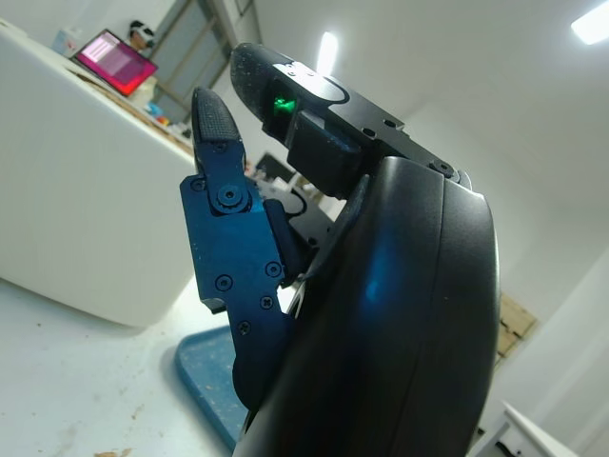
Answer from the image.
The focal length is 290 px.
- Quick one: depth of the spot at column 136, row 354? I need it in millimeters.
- The camera is 234 millimeters from the spot at column 136, row 354.
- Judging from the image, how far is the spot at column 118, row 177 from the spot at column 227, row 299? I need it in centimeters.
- Roughly 19.0 centimeters.
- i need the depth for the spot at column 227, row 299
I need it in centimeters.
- The spot at column 227, row 299 sits about 7.4 centimeters away.
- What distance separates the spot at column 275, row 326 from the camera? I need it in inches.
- I'd estimate 2.8 inches.
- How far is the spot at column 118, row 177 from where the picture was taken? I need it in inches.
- It's about 8.5 inches away.
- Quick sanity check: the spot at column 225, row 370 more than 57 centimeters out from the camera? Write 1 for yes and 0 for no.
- 0
